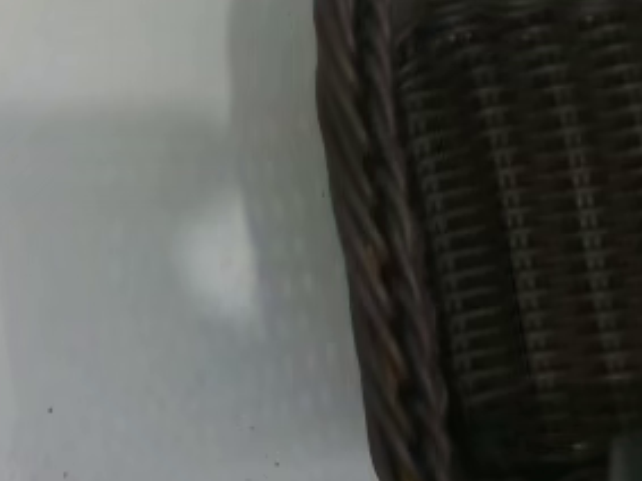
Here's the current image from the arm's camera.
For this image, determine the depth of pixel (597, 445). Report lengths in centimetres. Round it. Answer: I'd say 38cm.
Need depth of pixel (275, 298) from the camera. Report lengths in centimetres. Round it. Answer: About 38cm.
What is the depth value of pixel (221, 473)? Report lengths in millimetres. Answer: The camera is 381mm from pixel (221, 473).
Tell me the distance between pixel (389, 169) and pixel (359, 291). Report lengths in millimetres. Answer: Around 26mm.
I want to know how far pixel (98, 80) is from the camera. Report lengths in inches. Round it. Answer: Close to 15in.
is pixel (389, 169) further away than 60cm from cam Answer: no
